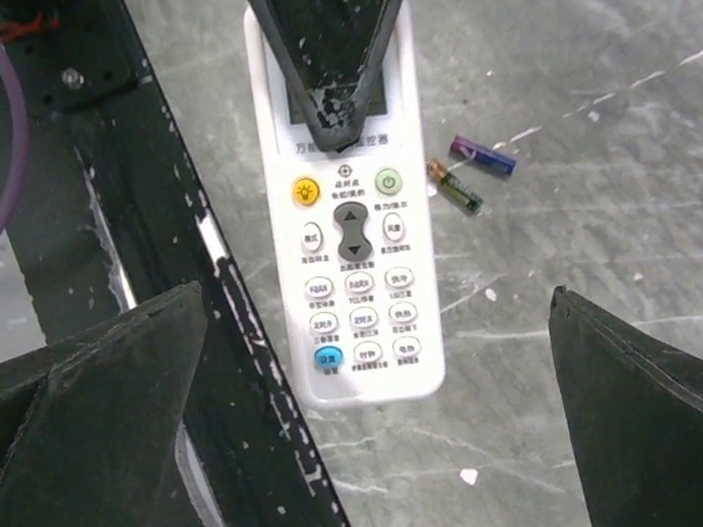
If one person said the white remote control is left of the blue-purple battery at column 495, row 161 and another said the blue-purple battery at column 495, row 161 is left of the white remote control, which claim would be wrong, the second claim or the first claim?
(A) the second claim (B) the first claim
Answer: A
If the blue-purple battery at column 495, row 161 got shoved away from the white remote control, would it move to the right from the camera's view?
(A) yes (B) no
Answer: A
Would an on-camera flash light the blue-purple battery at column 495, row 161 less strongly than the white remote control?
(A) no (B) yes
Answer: B
